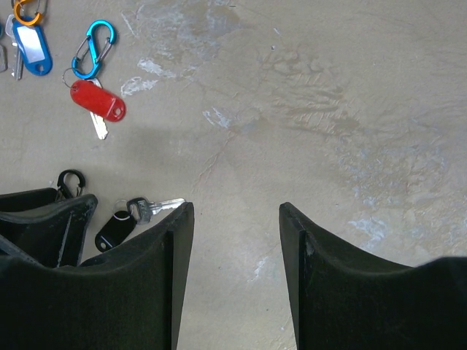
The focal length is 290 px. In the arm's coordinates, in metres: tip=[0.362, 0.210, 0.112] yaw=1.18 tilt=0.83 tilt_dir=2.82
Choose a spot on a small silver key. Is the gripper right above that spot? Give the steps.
Small silver key: at (147, 209)
Going straight down, the gripper lands at: (246, 189)
Offset right in the image ~ -0.090 m
Offset up in the image ~ -0.019 m
Image right, in the arm's axes = (cos(yaw), sin(yaw)) = (cos(1.18), sin(1.18)) = (0.381, 0.925)
Image up, in the arm's axes = (-sin(yaw), cos(yaw)) = (-0.925, 0.381)
Move = offset right * image right + offset up * image up = -0.090 * (0.381, 0.925) + (-0.019) * (-0.925, 0.381) = (-0.017, -0.090) m
Target = tip + move = (0.362, 0.210) + (-0.017, -0.090) = (0.345, 0.120) m
Distance to move = sqrt((-0.017)**2 + (-0.090)**2) = 0.092 m
Lined up (within 0.02 m)? 0.092 >= 0.02, so no
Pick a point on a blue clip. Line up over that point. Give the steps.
Blue clip: at (96, 56)
Going straight down, the gripper lands at: (246, 189)
Offset right in the image ~ -0.124 m
Offset up in the image ~ 0.113 m
Image right, in the arm's axes = (cos(yaw), sin(yaw)) = (cos(1.18), sin(1.18)) = (0.381, 0.925)
Image up, in the arm's axes = (-sin(yaw), cos(yaw)) = (-0.925, 0.381)
Move = offset right * image right + offset up * image up = -0.124 * (0.381, 0.925) + 0.113 * (-0.925, 0.381) = (-0.152, -0.072) m
Target = tip + move = (0.362, 0.210) + (-0.152, -0.072) = (0.210, 0.138) m
Distance to move = sqrt((-0.152)**2 + (-0.072)**2) = 0.168 m
Lined up before the move (within 0.02 m)? 0.168 >= 0.02, so no
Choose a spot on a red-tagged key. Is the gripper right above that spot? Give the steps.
Red-tagged key: at (95, 98)
Going straight down, the gripper lands at: (246, 189)
Offset right in the image ~ -0.129 m
Offset up in the image ~ 0.079 m
Image right, in the arm's axes = (cos(yaw), sin(yaw)) = (cos(1.18), sin(1.18)) = (0.381, 0.925)
Image up, in the arm's axes = (-sin(yaw), cos(yaw)) = (-0.925, 0.381)
Move = offset right * image right + offset up * image up = -0.129 * (0.381, 0.925) + 0.079 * (-0.925, 0.381) = (-0.122, -0.089) m
Target = tip + move = (0.362, 0.210) + (-0.122, -0.089) = (0.240, 0.121) m
Distance to move = sqrt((-0.122)**2 + (-0.089)**2) = 0.151 m
Lined up (within 0.02 m)? 0.151 >= 0.02, so no
